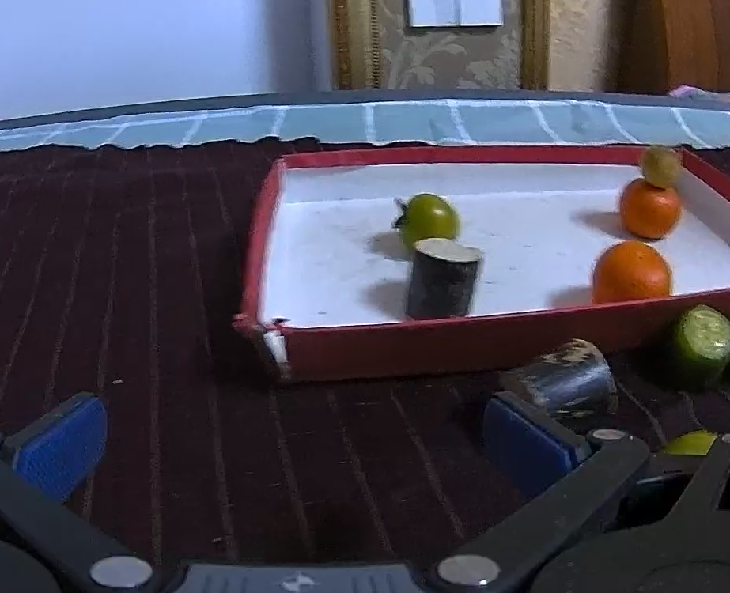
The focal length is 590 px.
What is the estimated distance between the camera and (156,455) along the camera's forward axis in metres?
0.214

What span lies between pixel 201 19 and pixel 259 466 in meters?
0.851

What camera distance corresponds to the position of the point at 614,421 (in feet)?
0.741

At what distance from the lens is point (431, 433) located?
228 mm

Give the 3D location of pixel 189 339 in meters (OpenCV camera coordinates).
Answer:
(-0.084, 0.021, 0.278)

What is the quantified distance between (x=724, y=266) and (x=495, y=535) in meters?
0.337

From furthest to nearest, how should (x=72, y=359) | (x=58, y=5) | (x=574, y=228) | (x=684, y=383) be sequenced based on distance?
1. (x=58, y=5)
2. (x=574, y=228)
3. (x=72, y=359)
4. (x=684, y=383)

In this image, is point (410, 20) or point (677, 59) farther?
point (677, 59)

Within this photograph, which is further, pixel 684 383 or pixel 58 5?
pixel 58 5

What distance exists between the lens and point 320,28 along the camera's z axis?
2.864 ft

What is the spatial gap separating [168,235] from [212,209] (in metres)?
0.043

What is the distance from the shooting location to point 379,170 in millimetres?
394

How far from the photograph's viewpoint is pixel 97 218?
393 mm

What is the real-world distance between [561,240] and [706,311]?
0.125 meters

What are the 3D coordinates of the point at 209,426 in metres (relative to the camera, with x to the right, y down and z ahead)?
(-0.062, 0.053, 0.230)

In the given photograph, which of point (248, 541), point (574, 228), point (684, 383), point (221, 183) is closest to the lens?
point (248, 541)

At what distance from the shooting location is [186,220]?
38.6 centimetres

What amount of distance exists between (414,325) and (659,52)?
3.477 feet

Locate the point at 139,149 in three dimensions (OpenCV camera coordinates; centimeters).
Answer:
(-20.9, -13.6, 51.3)

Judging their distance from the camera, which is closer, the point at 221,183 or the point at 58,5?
the point at 221,183

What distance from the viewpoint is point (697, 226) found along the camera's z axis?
37.2 centimetres

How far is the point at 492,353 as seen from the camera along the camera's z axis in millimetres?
247

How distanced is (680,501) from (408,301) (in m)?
0.215
